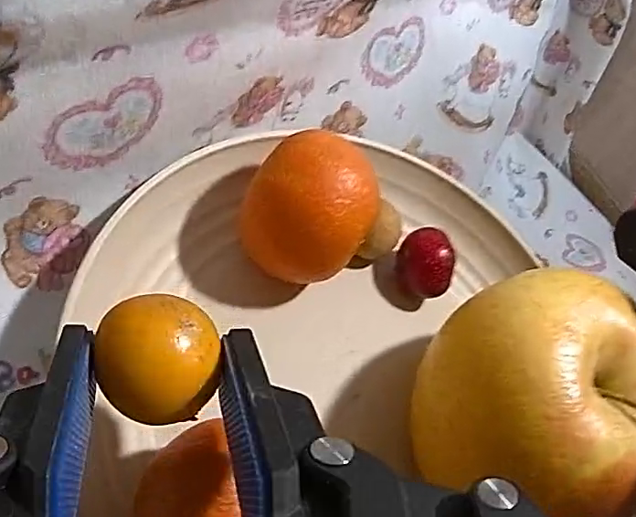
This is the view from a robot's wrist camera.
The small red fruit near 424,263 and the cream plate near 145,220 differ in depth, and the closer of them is the cream plate.
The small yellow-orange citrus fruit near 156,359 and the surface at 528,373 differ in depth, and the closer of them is the small yellow-orange citrus fruit near 156,359.
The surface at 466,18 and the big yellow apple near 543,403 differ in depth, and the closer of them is the big yellow apple near 543,403.
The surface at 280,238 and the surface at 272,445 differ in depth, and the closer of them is the surface at 272,445.
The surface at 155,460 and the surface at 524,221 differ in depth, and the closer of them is the surface at 155,460.
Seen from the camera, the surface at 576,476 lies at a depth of 12.4 cm.
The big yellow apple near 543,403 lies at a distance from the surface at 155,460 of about 9.5 cm.
